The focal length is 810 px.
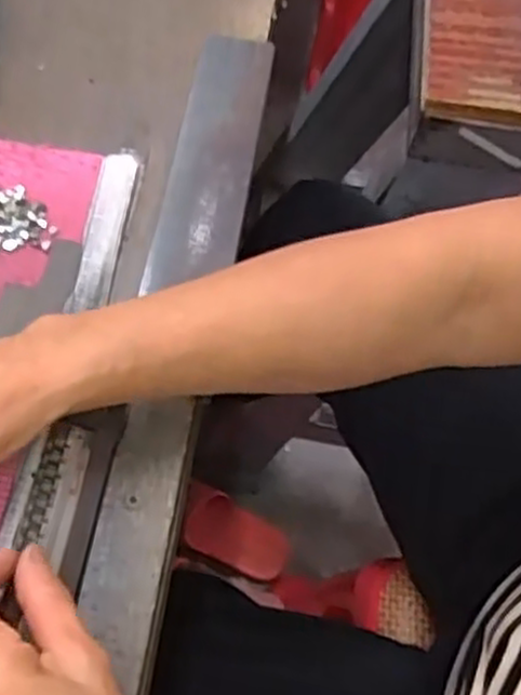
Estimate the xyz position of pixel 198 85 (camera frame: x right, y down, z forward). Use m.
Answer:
(-0.041, -0.172, 0.516)

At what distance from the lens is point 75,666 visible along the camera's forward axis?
303 millimetres

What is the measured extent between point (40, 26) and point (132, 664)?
397 millimetres

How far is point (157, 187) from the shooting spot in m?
0.481

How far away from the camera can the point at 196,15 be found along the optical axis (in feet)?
1.818

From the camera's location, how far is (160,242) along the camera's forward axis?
458 millimetres

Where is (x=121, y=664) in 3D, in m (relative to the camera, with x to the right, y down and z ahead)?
(-0.065, 0.143, 0.375)

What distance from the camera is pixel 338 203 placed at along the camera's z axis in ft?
2.223

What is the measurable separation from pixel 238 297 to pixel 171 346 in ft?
0.123

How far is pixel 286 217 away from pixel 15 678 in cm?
47.5

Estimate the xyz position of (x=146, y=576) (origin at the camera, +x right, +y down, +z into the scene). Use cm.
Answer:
(-5.5, 10.7, 38.5)

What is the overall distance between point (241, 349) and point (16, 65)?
27.9cm

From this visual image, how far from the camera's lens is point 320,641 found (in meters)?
0.593

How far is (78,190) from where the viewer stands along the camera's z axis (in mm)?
462

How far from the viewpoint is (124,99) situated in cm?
51.2

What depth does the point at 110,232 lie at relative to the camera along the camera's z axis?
44.9 cm
